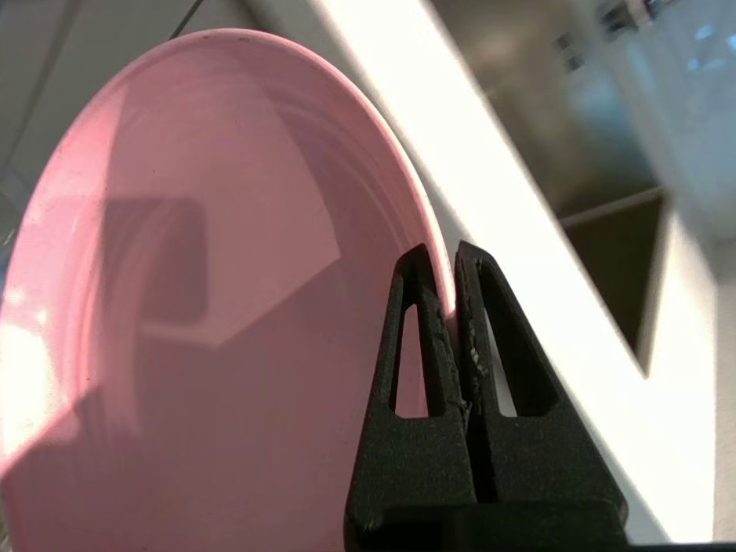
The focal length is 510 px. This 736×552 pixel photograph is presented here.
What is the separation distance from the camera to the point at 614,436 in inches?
16.13

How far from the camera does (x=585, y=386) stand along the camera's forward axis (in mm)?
398

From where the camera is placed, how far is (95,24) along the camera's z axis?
0.379m

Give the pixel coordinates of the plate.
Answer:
(207, 309)

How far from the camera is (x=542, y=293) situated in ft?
1.278

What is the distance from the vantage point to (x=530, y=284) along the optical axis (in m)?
0.380
